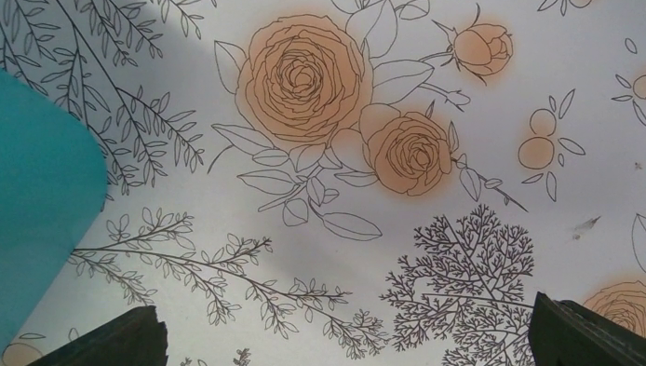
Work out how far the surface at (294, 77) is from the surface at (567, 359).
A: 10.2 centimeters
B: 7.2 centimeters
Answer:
A
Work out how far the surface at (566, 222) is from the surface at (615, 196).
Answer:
1.9 centimeters.
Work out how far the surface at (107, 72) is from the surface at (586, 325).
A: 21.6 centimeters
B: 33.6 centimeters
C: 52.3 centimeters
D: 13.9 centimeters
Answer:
D
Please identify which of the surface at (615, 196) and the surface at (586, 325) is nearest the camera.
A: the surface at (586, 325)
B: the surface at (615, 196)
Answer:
A
